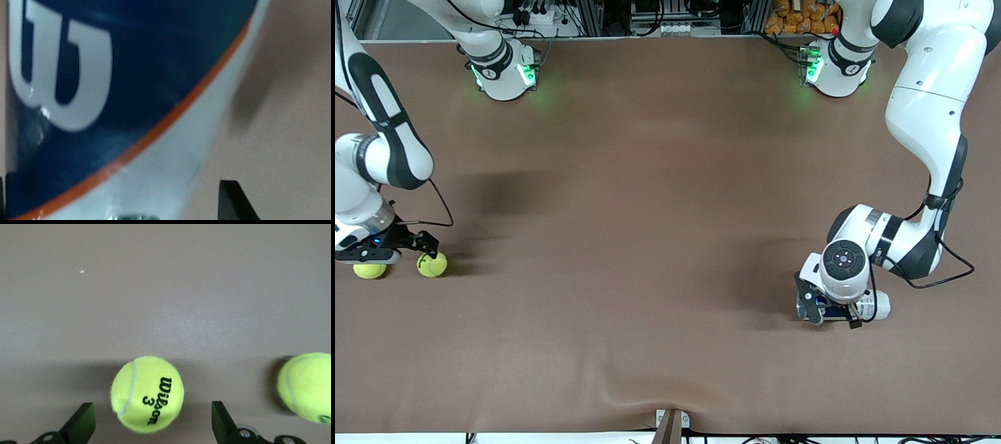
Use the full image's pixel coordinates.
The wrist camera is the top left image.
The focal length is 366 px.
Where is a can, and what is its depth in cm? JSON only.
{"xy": [114, 116], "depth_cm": 9.7}
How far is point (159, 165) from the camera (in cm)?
10.9
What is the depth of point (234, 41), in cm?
10.7
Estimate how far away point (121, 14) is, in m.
0.08
